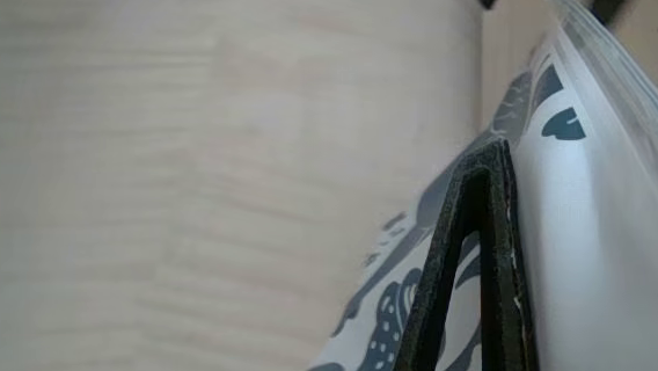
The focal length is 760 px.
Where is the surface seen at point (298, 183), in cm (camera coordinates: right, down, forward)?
(-1.2, -0.1, 33.7)

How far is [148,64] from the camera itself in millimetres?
378

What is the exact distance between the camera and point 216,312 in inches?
12.09

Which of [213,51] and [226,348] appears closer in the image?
[226,348]

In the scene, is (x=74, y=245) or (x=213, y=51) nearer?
(x=74, y=245)

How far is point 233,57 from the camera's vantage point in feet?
1.243

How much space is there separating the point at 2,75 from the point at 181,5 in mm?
90

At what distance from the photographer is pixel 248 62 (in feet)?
1.236

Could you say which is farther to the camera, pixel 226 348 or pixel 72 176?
pixel 72 176

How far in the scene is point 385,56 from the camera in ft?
1.231

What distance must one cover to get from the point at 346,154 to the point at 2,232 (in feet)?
0.480

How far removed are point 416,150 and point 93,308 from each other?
0.494 ft

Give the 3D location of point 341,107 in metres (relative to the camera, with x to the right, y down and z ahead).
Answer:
(0.007, -0.038, 0.359)

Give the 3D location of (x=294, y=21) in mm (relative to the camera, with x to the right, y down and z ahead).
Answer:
(-16, -84, 390)

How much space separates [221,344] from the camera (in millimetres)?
300

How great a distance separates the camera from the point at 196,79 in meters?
0.373

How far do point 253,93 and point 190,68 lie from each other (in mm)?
35

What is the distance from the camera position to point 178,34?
0.389 metres

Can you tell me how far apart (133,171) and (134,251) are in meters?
0.040

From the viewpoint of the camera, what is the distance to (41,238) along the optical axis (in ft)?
1.087

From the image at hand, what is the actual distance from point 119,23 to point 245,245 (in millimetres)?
144
